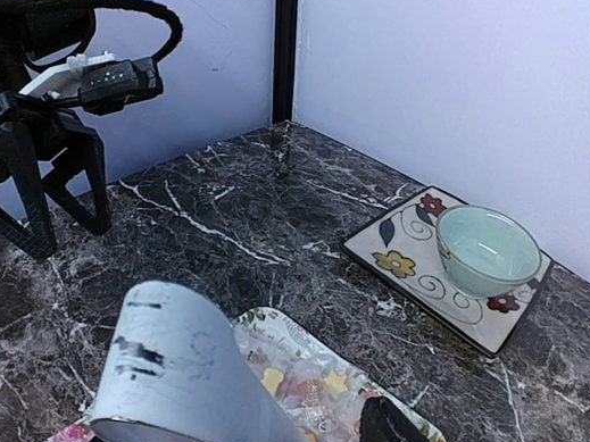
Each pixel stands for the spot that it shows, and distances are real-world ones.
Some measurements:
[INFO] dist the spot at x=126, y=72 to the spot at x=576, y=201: 0.536 metres
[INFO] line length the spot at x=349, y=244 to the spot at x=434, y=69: 0.300 metres
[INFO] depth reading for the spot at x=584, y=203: 0.425 metres
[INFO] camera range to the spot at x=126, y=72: 0.212 metres
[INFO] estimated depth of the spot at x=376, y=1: 0.533 metres
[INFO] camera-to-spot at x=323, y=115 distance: 0.714 metres
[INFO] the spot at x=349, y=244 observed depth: 0.428 metres
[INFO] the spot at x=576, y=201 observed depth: 0.432 metres
